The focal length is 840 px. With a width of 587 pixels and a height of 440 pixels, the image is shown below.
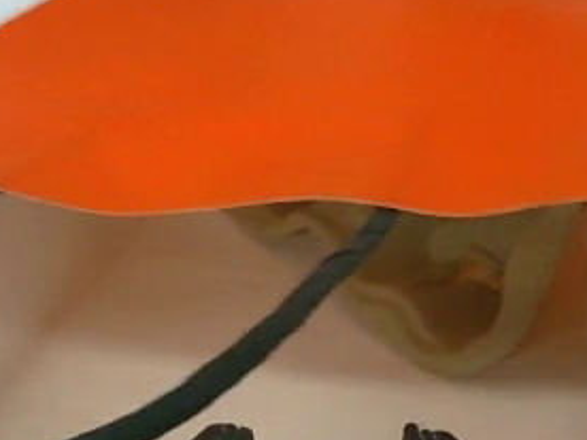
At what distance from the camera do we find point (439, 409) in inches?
13.75

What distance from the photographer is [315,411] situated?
1.185 feet

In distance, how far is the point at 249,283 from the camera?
37.8cm

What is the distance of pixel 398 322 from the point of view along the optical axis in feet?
1.186

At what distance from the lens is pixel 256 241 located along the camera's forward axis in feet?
1.252

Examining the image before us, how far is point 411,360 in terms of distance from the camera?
0.359 metres

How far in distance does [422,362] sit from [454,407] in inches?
0.92

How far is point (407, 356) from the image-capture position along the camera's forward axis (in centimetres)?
36.0

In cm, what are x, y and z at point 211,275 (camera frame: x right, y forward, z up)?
(-3.7, 38.0, -2.5)

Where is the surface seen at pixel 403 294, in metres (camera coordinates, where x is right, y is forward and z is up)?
(0.048, 0.363, -0.033)

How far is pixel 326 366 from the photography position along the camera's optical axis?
367mm

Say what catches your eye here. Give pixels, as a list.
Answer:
- black cord handle [186, 396]
- orange bag [396, 56]
